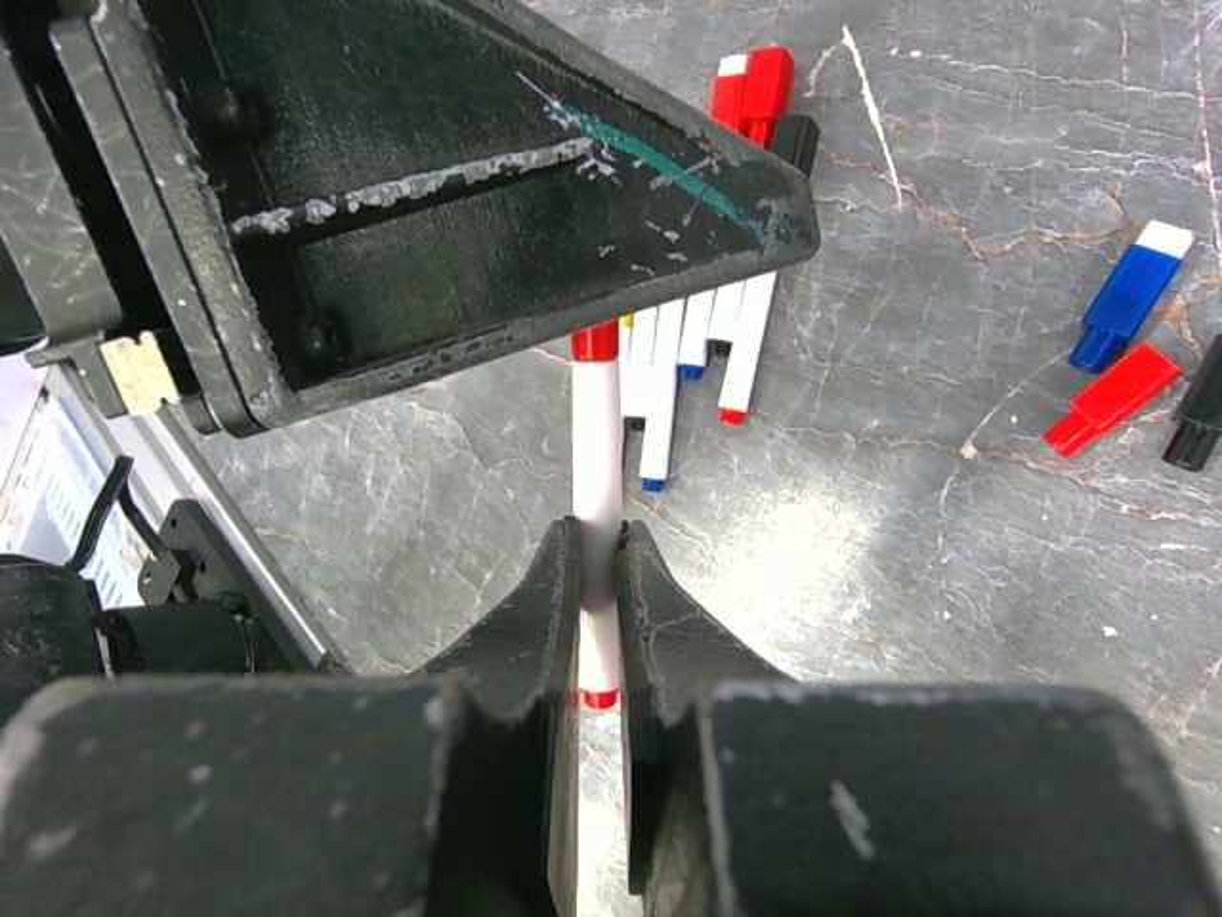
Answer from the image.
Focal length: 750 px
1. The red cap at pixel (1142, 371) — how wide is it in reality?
about 1.2 centimetres
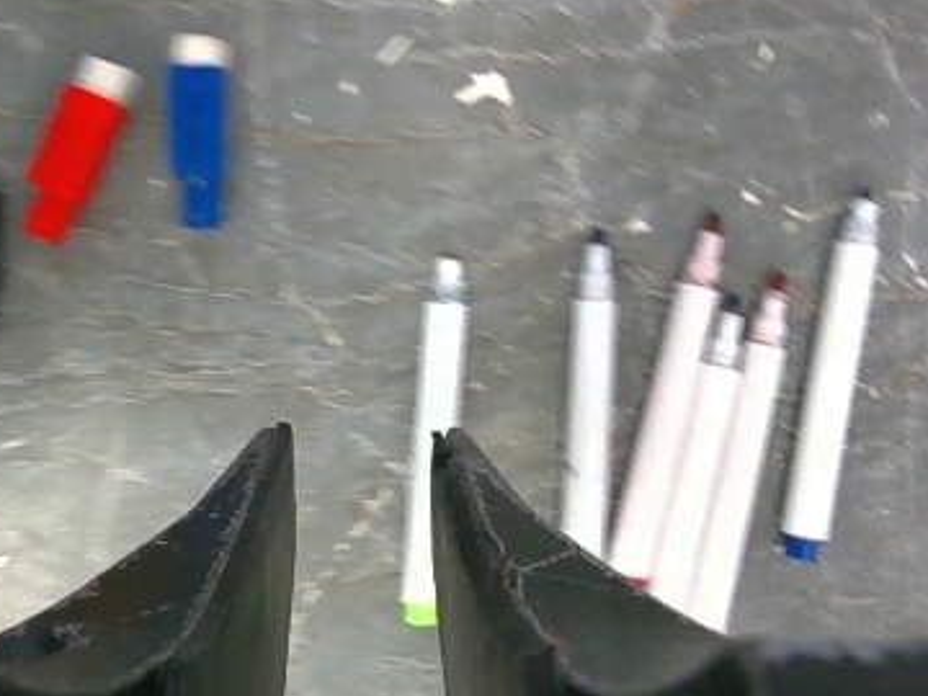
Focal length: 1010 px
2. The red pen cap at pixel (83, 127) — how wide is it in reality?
about 1.4 centimetres
